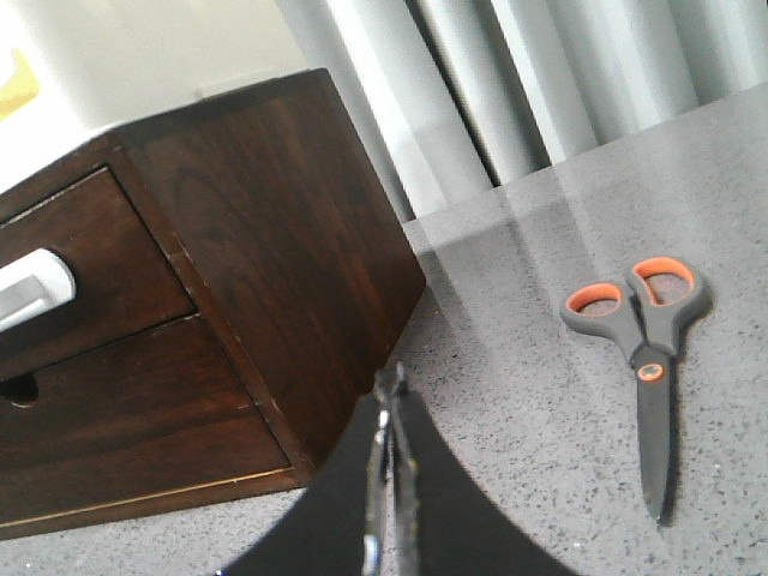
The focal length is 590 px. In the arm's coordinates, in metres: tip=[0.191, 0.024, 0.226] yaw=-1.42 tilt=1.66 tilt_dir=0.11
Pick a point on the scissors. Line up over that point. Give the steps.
Scissors: pixel (642, 347)
Spot straight below the gripper: below the image
Error right in the image ≈ 0.094 m
Error up in the image ≈ 0.166 m
Image right, in the arm's axes = (cos(yaw), sin(yaw)) = (cos(-1.42), sin(-1.42)) = (0.150, -0.989)
Image up, in the arm's axes = (-sin(yaw), cos(yaw)) = (0.989, 0.150)
Move = error right * image right + error up * image up = 0.094 * (0.150, -0.989) + 0.166 * (0.989, 0.150) = (0.178, -0.068) m
Target = tip + move = (0.191, 0.024) + (0.178, -0.068) = (0.369, -0.044) m
Distance to move = sqrt(0.178^2 + (-0.068)^2) = 0.191 m
Lined up already (within 0.02 m)? 0.191 >= 0.02, so no
